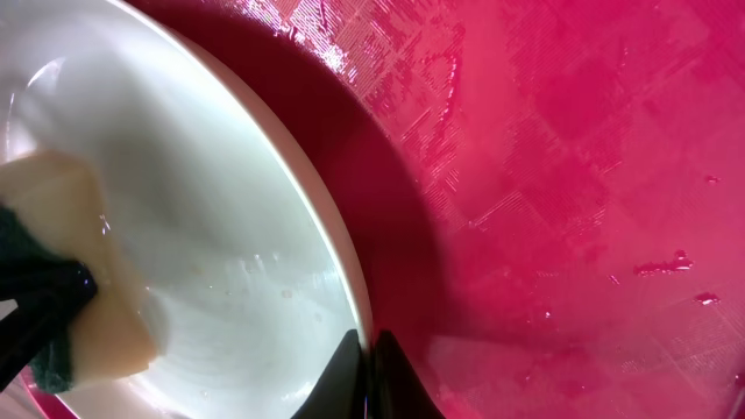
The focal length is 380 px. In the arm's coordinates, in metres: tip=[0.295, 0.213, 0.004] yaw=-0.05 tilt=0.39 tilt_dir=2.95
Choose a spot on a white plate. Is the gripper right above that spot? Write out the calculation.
White plate: at (226, 222)
Going straight down, the gripper lands at: (385, 317)
Offset right in the image ≈ -0.051 m
Offset up in the image ≈ 0.020 m
Image right, in the arm's axes = (cos(yaw), sin(yaw)) = (cos(-0.05), sin(-0.05)) = (0.999, -0.050)
Image up, in the arm's axes = (-sin(yaw), cos(yaw)) = (0.050, 0.999)
Move = offset right × image right + offset up × image up = -0.051 × (0.999, -0.050) + 0.020 × (0.050, 0.999) = (-0.050, 0.023) m
Goal = tip + move = (0.295, 0.213) + (-0.050, 0.023) = (0.245, 0.236) m
Length of the move = √((-0.050)² + 0.023²) = 0.055 m
Lined up (within 0.02 m)? 0.055 ≥ 0.02, so no
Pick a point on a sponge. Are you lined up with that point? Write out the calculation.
Sponge: at (55, 228)
Going straight down, the gripper lands at: (385, 317)
Offset right in the image ≈ -0.125 m
Offset up in the image ≈ 0.010 m
Image right, in the arm's axes = (cos(yaw), sin(yaw)) = (cos(-0.05), sin(-0.05)) = (0.999, -0.050)
Image up, in the arm's axes = (-sin(yaw), cos(yaw)) = (0.050, 0.999)
Move = offset right × image right + offset up × image up = -0.125 × (0.999, -0.050) + 0.010 × (0.050, 0.999) = (-0.124, 0.016) m
Goal = tip + move = (0.295, 0.213) + (-0.124, 0.016) = (0.171, 0.229) m
Length of the move = √((-0.124)² + 0.016²) = 0.125 m
Lined up (within 0.02 m)? 0.125 ≥ 0.02, so no
